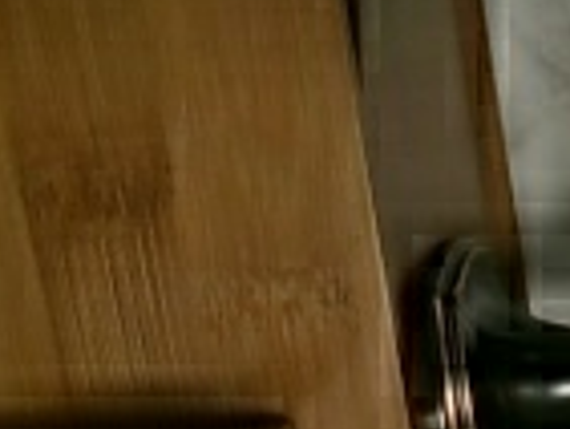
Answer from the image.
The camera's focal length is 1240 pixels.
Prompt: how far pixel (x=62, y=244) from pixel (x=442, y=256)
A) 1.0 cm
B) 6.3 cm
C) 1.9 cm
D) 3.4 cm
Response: B) 6.3 cm

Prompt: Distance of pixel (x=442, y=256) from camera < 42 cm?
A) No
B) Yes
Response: B) Yes

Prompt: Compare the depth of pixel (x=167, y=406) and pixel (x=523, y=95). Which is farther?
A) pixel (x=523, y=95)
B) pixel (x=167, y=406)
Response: A) pixel (x=523, y=95)

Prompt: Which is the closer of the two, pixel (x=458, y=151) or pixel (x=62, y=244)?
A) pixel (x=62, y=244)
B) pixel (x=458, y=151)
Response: A) pixel (x=62, y=244)

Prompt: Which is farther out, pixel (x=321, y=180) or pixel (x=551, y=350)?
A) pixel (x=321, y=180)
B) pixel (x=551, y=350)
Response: B) pixel (x=551, y=350)

